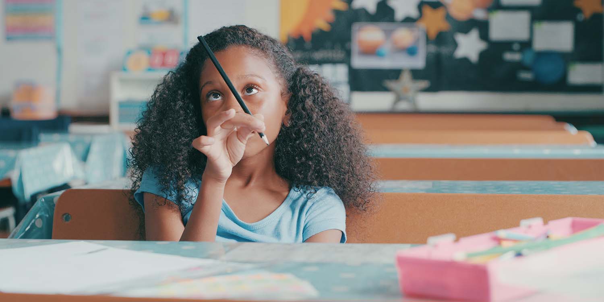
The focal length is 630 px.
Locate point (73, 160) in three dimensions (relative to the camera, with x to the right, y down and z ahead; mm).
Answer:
(-1085, 47, 2979)

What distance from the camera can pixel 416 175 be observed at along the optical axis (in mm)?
1664

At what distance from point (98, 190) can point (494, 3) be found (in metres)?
4.48

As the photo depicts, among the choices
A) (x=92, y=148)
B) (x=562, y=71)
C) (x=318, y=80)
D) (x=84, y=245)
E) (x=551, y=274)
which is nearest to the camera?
(x=551, y=274)

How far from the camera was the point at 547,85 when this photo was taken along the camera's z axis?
500 cm

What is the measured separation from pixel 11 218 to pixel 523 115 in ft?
11.6

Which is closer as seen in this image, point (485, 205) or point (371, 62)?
point (485, 205)

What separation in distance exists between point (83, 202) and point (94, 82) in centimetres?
435

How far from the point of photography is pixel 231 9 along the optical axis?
522 centimetres

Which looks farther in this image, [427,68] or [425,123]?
[427,68]

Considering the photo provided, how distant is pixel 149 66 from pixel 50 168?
8.47ft

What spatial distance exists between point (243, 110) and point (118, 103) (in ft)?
13.8

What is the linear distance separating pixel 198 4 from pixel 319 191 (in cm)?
431

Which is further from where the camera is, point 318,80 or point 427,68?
point 427,68

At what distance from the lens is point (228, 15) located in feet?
17.1

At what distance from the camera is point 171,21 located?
5305 mm

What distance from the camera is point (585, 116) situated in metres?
4.89

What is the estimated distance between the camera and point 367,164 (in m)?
1.34

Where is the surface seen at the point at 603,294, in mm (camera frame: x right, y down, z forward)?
(221, 105, 460)

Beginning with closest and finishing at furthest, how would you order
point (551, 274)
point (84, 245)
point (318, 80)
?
point (551, 274)
point (84, 245)
point (318, 80)

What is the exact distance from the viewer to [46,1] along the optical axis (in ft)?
17.5

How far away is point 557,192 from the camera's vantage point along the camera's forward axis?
1.17m

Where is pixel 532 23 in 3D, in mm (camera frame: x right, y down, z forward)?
(1849, -1026, 5043)
